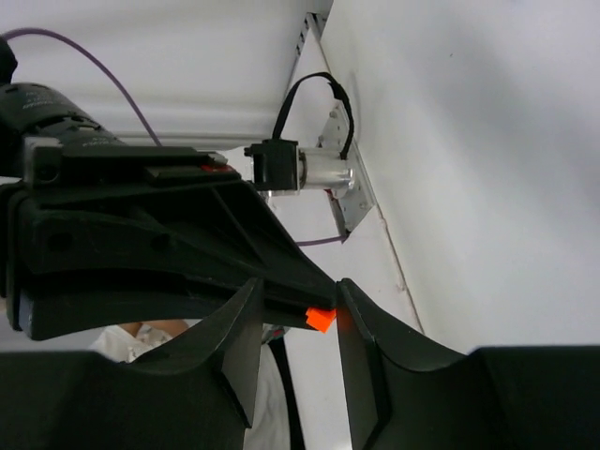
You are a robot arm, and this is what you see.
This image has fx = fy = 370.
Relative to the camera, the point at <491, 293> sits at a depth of 0.344 meters.
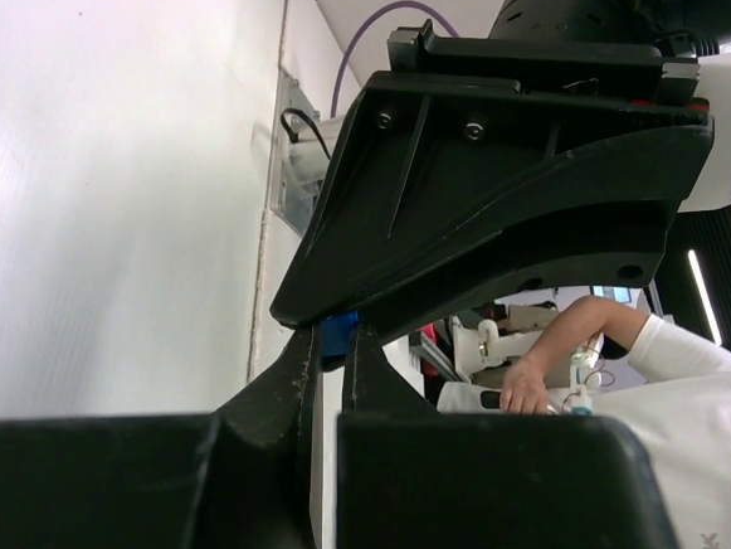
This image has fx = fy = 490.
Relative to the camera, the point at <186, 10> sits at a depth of 0.435 meters.
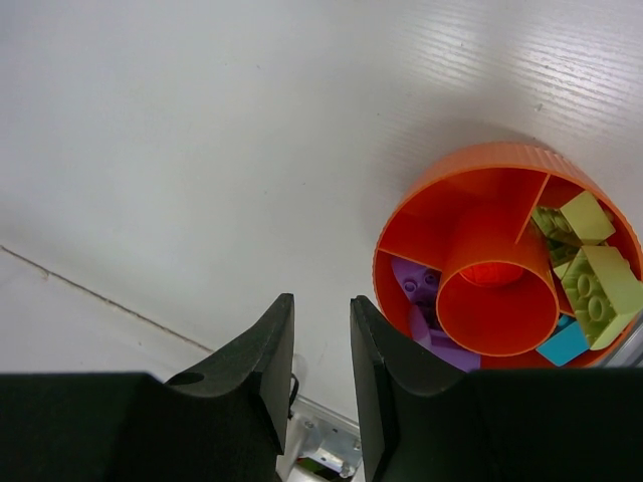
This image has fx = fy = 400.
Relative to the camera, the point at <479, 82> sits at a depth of 0.274 meters.
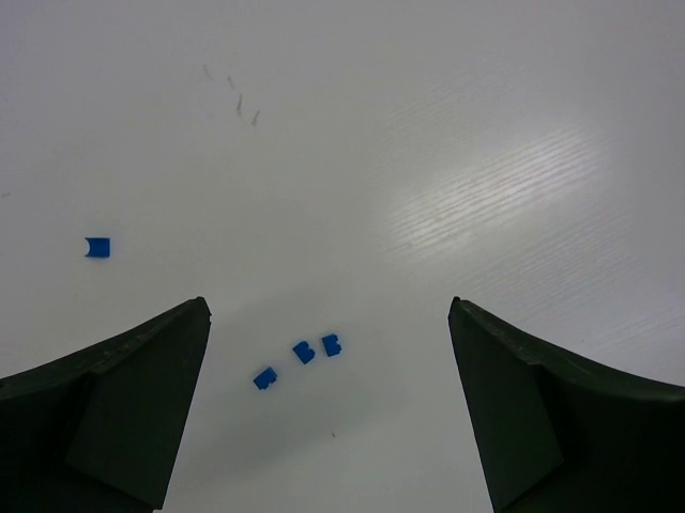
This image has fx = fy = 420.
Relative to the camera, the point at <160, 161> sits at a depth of 0.339 meters.
